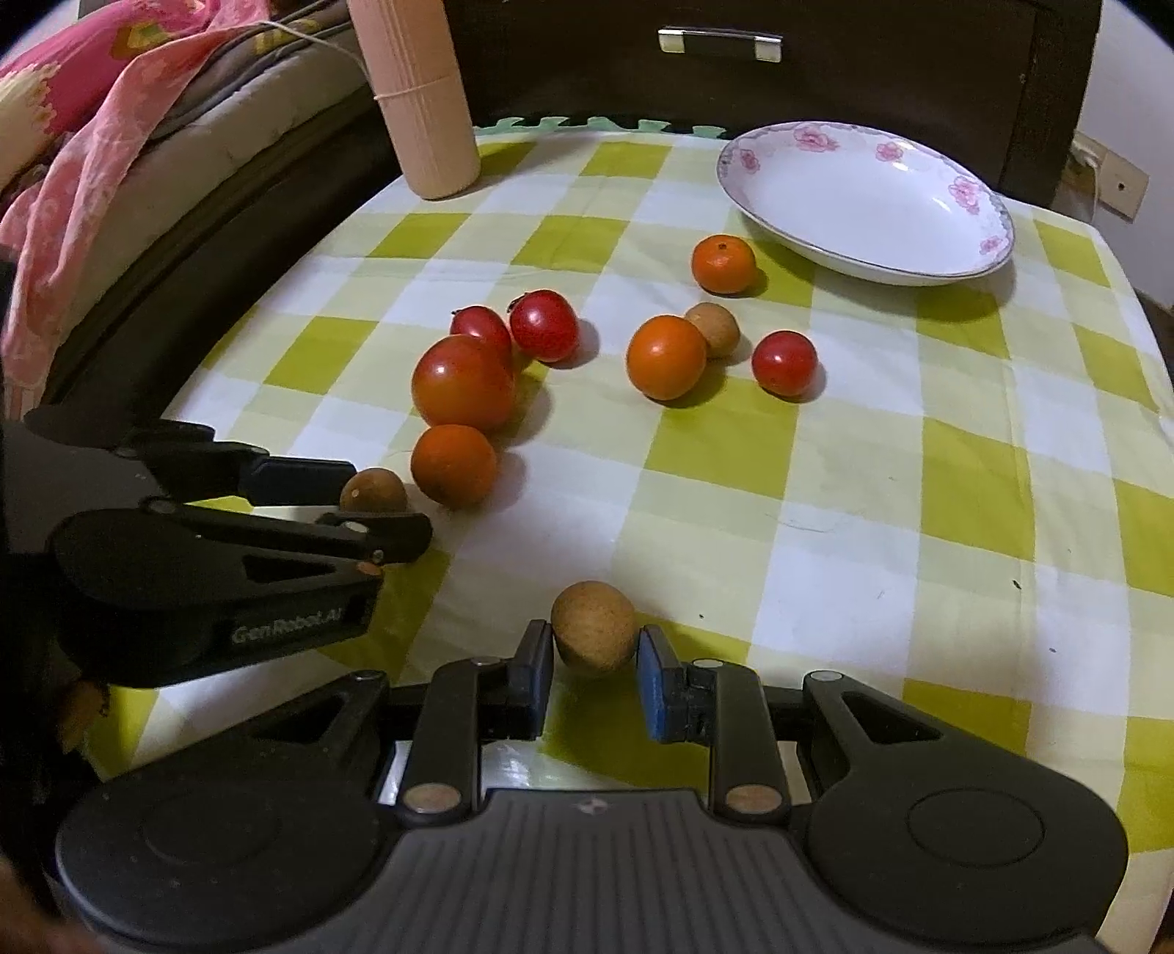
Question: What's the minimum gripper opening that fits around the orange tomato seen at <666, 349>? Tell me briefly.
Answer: 3.2 centimeters, roughly.

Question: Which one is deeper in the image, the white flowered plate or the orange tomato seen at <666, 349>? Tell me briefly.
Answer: The white flowered plate is farther.

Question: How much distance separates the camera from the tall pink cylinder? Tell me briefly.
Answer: The tall pink cylinder sits about 31.1 centimeters away.

